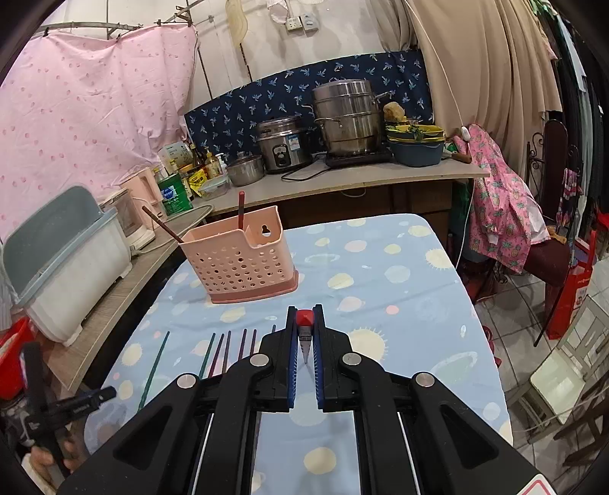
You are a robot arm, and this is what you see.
[request] closer to camera: the point at (134, 207) or the point at (201, 304)?
A. the point at (134, 207) B. the point at (201, 304)
[reply] B
[request] closer to camera: the point at (258, 98) or the point at (369, 340)?
A. the point at (258, 98) B. the point at (369, 340)
[reply] B
[request] closer to camera: the point at (124, 332) or the point at (420, 305)?
A. the point at (420, 305) B. the point at (124, 332)
[reply] A
